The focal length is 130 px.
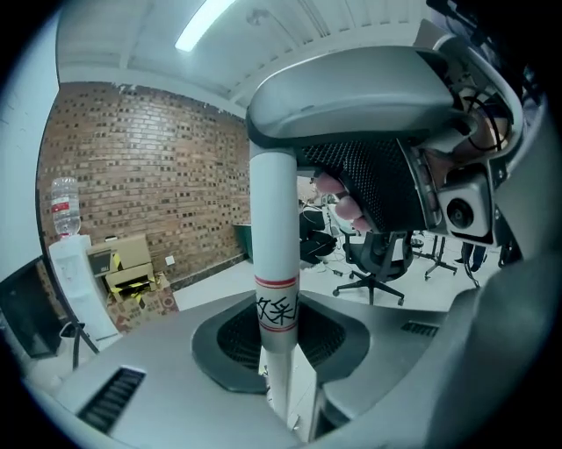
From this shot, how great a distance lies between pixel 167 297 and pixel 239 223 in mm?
1411

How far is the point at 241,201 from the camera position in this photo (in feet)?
6.885

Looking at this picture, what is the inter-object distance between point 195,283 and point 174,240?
60.7 cm

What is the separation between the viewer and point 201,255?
1.555m

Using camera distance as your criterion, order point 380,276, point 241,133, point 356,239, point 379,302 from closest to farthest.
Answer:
point 380,276, point 379,302, point 241,133, point 356,239

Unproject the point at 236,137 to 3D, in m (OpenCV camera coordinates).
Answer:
(-0.663, -1.356, 1.958)

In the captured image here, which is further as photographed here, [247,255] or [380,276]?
[247,255]

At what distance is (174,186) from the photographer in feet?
4.169

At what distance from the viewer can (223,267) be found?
5.898 ft

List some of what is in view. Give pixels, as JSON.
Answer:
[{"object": "white pole", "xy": [273, 245]}]

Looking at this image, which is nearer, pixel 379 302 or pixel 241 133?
pixel 379 302

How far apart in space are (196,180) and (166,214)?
553 mm

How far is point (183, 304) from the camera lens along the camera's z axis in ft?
3.375

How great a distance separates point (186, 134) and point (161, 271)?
1.654 m

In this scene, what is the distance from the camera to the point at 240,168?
2055 mm

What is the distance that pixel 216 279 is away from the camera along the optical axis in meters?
1.560

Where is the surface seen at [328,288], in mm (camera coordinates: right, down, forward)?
(562, 752, 1282)

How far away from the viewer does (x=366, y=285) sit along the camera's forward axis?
3.403 feet
